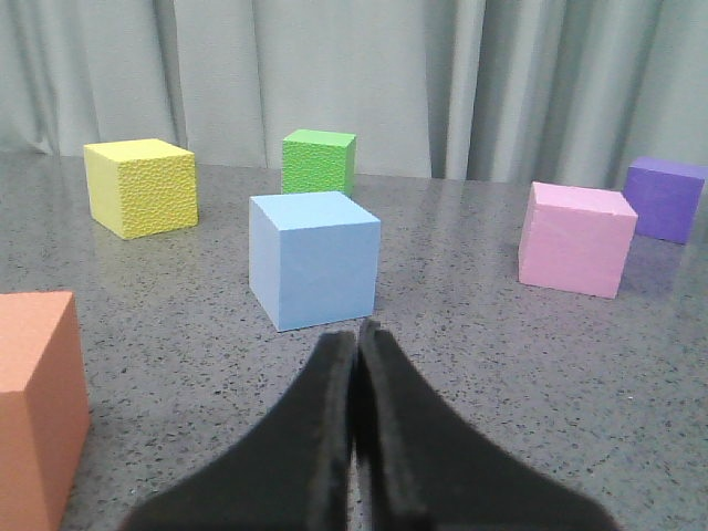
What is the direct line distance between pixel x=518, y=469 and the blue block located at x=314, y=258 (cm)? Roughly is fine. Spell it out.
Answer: Twenty-three centimetres.
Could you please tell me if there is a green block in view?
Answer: Yes, there is
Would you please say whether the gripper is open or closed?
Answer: It is closed
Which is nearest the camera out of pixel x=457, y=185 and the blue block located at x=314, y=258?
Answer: The blue block located at x=314, y=258.
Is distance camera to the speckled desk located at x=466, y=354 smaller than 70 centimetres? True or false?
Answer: True.
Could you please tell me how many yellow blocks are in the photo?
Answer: One yellow block
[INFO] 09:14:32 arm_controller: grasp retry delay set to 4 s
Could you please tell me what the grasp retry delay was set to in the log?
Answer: The grasp retry delay was set to 4 s.
